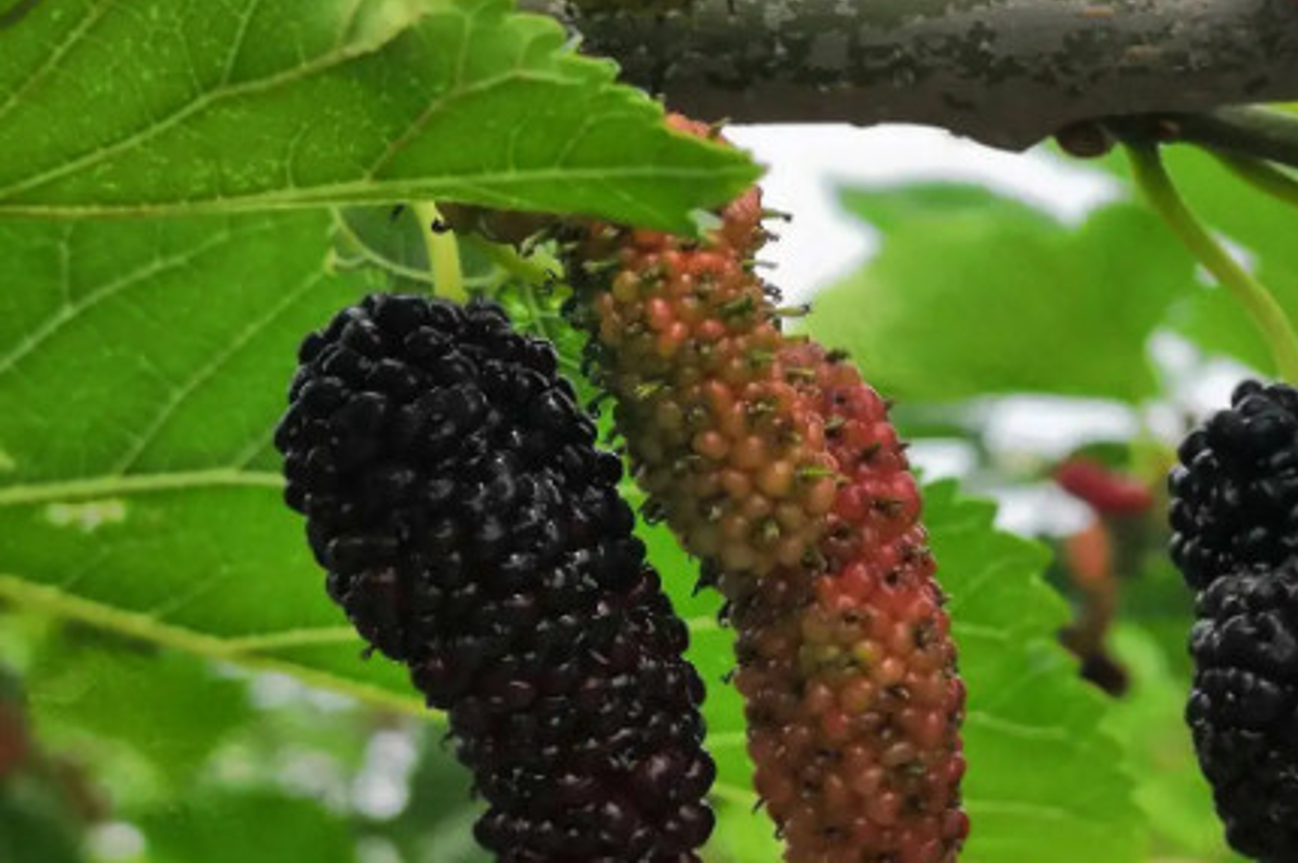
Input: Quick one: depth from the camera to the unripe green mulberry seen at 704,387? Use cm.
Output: 18.3 cm
